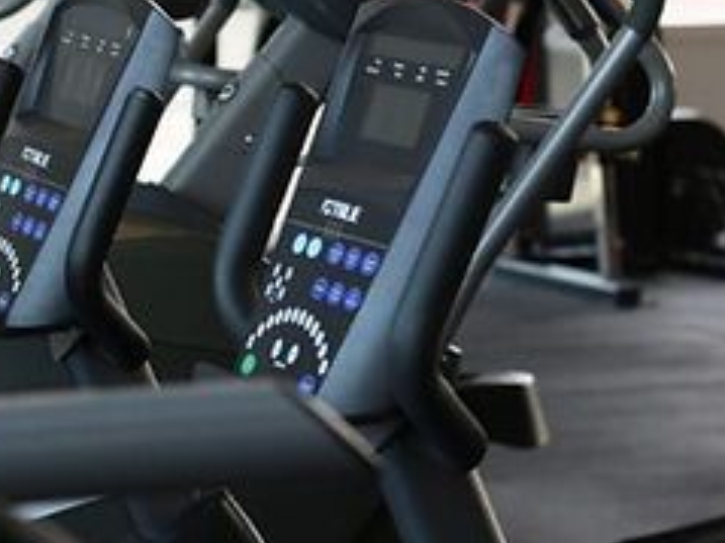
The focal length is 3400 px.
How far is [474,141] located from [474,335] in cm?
661

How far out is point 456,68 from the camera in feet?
6.86

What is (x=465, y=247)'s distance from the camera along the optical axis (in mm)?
2030

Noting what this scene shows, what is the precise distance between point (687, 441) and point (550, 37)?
362cm

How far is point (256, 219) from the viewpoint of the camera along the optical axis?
7.33ft

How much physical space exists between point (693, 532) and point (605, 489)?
8.27 ft

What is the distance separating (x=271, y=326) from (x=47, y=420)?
2.73ft

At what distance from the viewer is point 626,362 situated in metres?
8.10

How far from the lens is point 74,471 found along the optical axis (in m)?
1.32

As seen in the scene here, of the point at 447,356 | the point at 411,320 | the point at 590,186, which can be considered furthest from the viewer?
the point at 590,186

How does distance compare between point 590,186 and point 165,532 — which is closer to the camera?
point 165,532

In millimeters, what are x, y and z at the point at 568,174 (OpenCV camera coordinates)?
(137, -64, 2250)

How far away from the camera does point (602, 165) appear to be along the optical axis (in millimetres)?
9381

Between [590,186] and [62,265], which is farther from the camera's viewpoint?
[590,186]

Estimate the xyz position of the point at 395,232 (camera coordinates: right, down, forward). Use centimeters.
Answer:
(2, -2, 207)

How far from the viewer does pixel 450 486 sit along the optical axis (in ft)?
7.00

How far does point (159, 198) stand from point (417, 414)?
130 centimetres

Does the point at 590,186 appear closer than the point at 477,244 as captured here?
No

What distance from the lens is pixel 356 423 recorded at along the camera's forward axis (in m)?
2.08

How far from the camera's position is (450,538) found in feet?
7.05

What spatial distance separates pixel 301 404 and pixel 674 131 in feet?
27.4

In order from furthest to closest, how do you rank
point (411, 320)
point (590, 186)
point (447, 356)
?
point (590, 186)
point (447, 356)
point (411, 320)

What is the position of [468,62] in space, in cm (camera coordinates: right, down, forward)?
(7, -13, 208)
